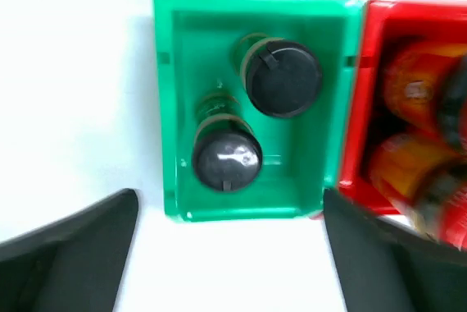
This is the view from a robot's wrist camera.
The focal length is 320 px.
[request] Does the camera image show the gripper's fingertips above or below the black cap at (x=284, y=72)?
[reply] In the camera image, the gripper's fingertips are below the black cap at (x=284, y=72).
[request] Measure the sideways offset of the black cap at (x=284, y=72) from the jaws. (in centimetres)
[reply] 2.7 centimetres right, more or less.
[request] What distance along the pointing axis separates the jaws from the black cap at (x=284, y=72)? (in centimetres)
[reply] 5.5 centimetres.
